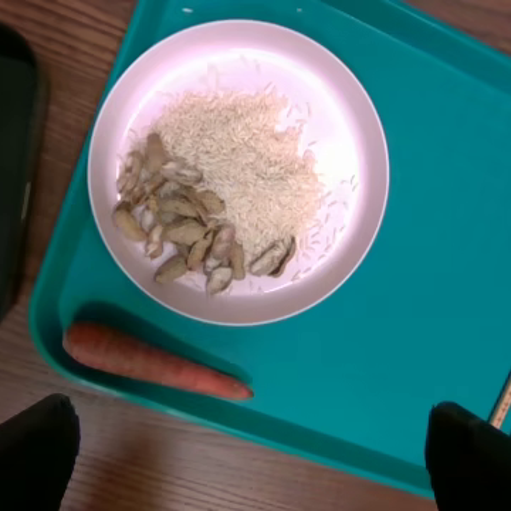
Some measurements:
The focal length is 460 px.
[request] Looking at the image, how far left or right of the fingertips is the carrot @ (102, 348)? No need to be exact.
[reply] Left: 9 cm
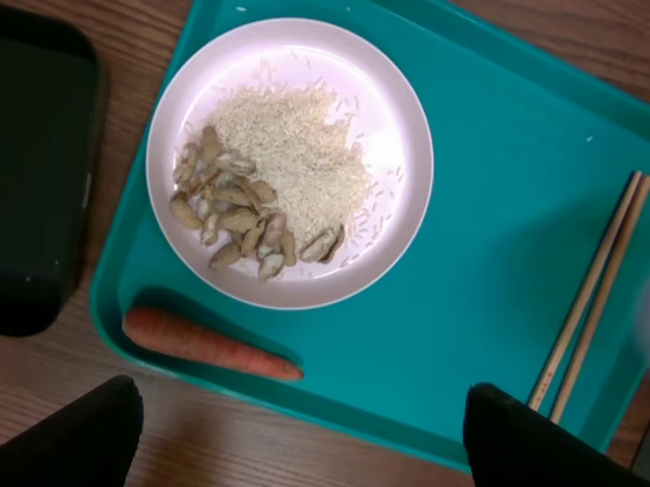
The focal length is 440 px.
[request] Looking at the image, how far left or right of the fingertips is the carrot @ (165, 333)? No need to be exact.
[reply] Left: 9 cm
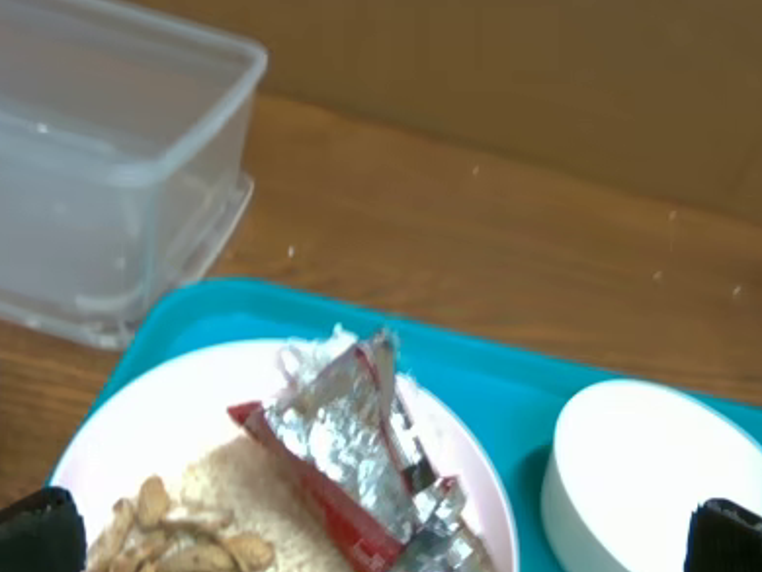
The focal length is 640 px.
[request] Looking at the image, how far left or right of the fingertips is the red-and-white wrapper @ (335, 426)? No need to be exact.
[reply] Left: 2 cm
